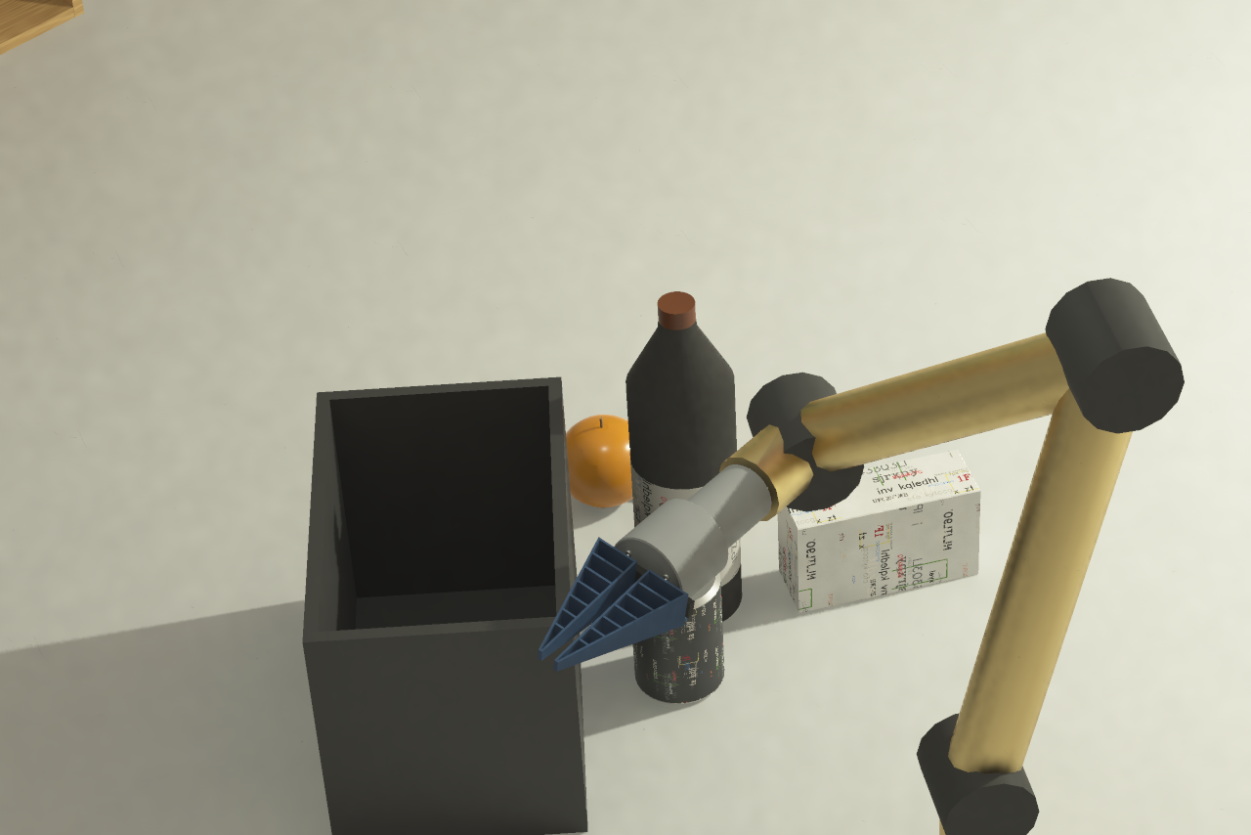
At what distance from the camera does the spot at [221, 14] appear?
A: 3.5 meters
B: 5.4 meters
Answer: A
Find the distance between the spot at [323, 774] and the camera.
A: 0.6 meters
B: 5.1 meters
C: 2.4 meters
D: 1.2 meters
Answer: C
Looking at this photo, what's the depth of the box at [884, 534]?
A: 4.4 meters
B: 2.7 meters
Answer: B
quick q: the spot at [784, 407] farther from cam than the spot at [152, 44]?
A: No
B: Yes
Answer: A
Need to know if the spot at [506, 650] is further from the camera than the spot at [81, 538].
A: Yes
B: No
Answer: B
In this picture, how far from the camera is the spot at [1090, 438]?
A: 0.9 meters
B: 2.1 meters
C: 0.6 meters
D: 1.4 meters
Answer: B
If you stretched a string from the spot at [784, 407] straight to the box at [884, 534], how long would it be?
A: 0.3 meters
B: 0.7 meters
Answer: A
